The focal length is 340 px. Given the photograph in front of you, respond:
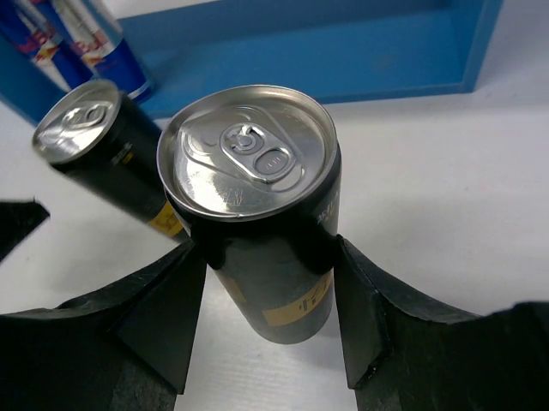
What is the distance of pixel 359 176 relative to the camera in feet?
0.938

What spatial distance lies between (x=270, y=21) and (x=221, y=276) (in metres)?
0.370

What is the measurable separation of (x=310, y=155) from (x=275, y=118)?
0.021 m

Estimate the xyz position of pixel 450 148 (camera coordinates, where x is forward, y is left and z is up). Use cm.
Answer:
(27.8, -14.0, 4.6)

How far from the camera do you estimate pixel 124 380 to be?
0.241 ft

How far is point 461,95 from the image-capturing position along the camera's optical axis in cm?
30.0

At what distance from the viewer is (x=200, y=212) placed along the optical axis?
9.6 centimetres

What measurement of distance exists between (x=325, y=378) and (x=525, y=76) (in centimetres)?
30.3

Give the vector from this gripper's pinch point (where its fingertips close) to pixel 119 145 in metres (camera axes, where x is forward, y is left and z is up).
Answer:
(0.021, 0.077, 0.048)

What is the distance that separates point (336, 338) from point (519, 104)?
24.7 centimetres

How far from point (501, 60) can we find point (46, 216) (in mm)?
389

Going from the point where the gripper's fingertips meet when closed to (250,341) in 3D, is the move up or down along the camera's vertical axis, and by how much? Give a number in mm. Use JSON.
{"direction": "down", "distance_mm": 81}

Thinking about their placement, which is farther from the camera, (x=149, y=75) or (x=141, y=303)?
(x=149, y=75)

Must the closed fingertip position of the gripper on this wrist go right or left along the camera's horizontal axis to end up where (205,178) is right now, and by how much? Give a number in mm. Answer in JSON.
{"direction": "left", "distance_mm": 18}

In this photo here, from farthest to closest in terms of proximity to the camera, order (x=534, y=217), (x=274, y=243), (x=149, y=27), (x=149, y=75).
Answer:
1. (x=149, y=27)
2. (x=149, y=75)
3. (x=534, y=217)
4. (x=274, y=243)

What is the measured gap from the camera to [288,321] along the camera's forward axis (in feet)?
0.523

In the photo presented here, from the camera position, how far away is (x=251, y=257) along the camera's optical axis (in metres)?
0.107

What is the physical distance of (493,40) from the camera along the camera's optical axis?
0.321m

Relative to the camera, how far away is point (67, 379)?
0.058 m

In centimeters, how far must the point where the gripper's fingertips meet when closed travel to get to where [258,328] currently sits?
5.5

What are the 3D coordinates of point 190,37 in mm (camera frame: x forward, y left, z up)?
(432, 117, 216)

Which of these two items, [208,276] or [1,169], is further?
[1,169]

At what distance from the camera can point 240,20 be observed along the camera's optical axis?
16.58 inches

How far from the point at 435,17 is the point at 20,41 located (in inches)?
16.96

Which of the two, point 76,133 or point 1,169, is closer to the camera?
point 76,133

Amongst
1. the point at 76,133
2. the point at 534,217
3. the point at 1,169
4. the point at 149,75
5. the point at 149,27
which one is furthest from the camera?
the point at 149,27

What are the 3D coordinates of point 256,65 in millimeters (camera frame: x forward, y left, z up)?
(373, 27, 154)
